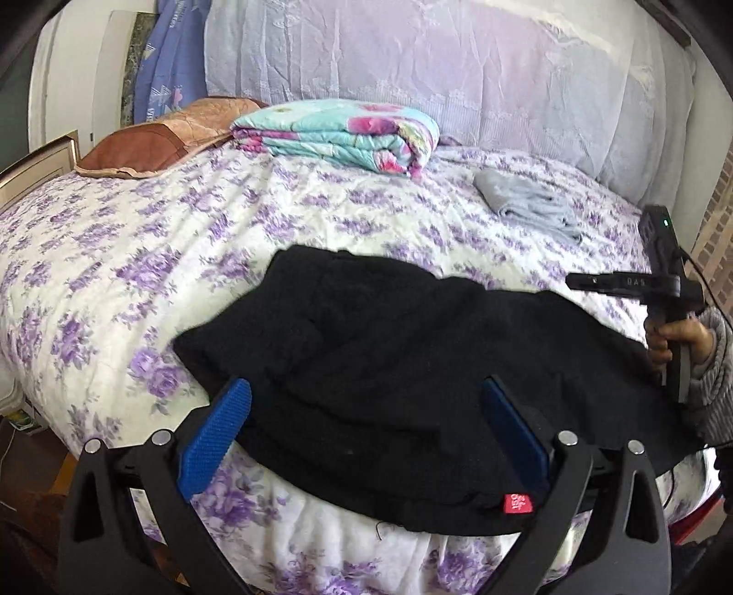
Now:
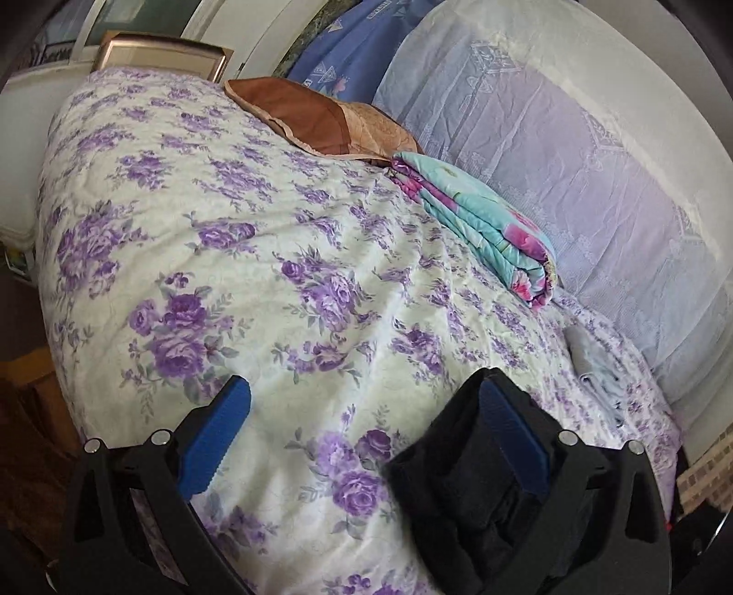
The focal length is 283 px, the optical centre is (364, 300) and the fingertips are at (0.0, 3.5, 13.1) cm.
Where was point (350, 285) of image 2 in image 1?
[167, 256]
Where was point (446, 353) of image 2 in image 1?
[257, 258]
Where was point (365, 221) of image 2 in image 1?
[194, 200]
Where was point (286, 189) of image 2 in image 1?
[131, 219]
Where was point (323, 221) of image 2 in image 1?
[151, 225]
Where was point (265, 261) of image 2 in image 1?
[105, 276]
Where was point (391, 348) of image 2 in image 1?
[198, 280]
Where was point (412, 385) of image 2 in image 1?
[206, 295]
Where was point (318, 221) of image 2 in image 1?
[148, 227]
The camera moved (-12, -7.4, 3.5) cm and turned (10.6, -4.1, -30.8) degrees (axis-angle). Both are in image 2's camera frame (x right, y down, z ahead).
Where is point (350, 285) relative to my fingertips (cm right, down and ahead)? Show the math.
Match in image 1: (167, 256)
Lens distortion: too large to triangulate
Depth by eye ≈ 20.0 cm
Right of the camera = (x - centre x) * depth / focal length = (350 - 364) * 20.0 / 283 = -1.0 cm
Down from the camera = (y - centre y) * depth / focal length = (285 - 300) * 20.0 / 283 = -1.1 cm
From the fingertips = (right, down, depth) - fingertips = (-1.0, -1.1, 20.0) - (0.0, 3.5, 13.1) = (-1.0, -4.6, 6.9) cm
Between the fingers? no
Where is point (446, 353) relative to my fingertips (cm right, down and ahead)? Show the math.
Match in image 1: (257, 258)
Lens distortion: small
Without the rotation = (257, 258) rotated by (-10.6, 4.1, 30.8) degrees = (302, 267)
Shift in x = 302 - 446 = -144 px
Pixels from centre = 302 - 364 = -62 px
Depth = (focal length * move right - pixels from centre * move ahead) / shift = (283 * (-12) - (-62) * 3.5) / (-144) = (-3396 - (-217)) / (-144) = -3179 / (-144) = 22.1 cm
Right of the camera ≈ 6.7 cm
Down from the camera ≈ 4.3 cm
From the fingertips = (right, down, depth) - fingertips = (6.7, 4.3, 22.1) - (0.0, 3.5, 13.1) = (6.7, 0.8, 9.0) cm
Between the fingers? no
